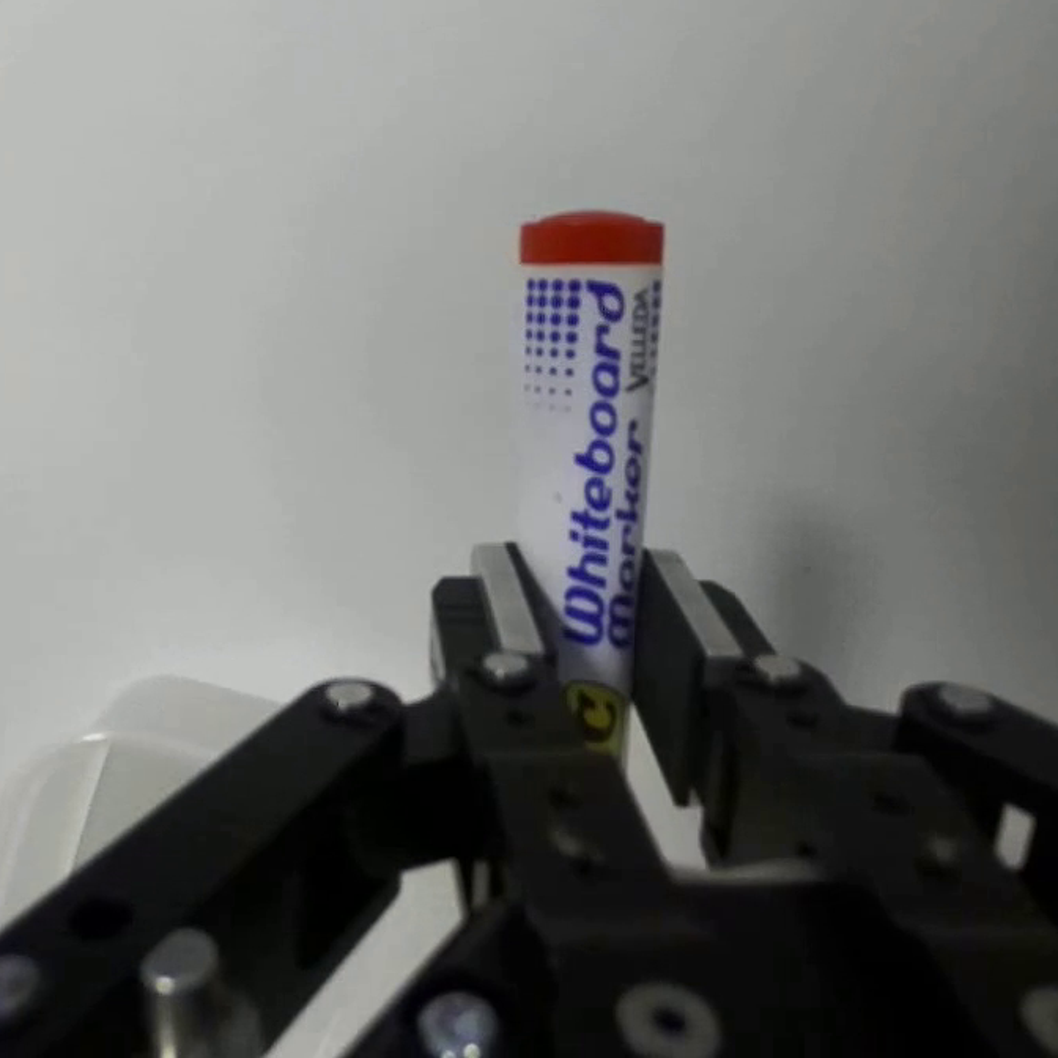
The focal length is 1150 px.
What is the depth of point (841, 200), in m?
0.252
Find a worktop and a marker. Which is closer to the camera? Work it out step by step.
Worktop: pixel (7, 399), depth: about 26.9 cm
Marker: pixel (589, 429), depth: about 15.7 cm
Depths: 15.7 < 26.9
Answer: marker
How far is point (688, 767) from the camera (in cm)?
14.2
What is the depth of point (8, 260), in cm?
25.8
